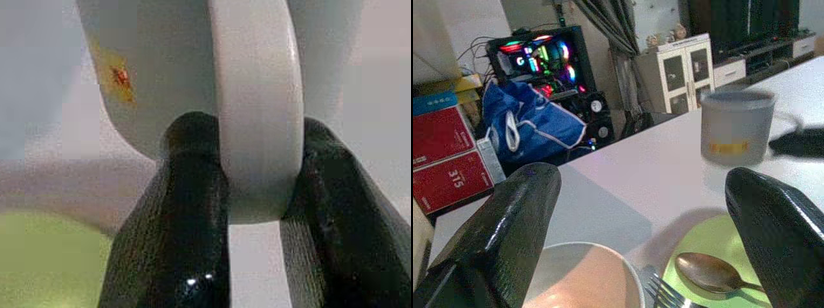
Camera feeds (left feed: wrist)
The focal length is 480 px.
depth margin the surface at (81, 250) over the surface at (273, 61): 119 mm
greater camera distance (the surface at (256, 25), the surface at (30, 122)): The surface at (30, 122)
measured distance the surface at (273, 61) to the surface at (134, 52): 52 mm
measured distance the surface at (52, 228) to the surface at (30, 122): 96 mm
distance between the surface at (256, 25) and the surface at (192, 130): 23 mm
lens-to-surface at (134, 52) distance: 113 mm
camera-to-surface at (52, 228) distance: 197 mm
